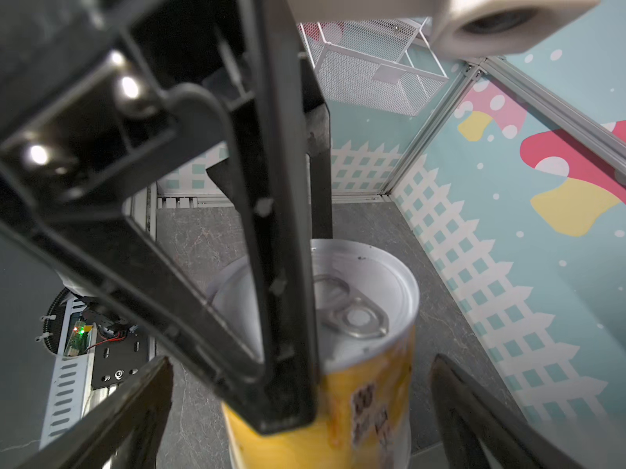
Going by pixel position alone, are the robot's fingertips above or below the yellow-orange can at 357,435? Above.
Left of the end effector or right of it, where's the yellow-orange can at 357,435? Right.
